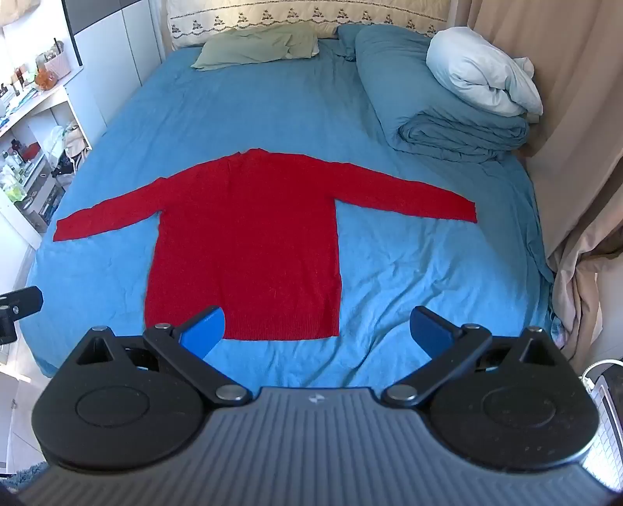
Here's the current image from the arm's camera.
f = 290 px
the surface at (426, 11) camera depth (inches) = 47.9
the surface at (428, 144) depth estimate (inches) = 32.4
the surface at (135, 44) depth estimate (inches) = 46.7
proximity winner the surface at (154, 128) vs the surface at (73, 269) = surface at (73, 269)
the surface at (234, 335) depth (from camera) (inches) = 21.0
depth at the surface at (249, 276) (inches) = 23.5
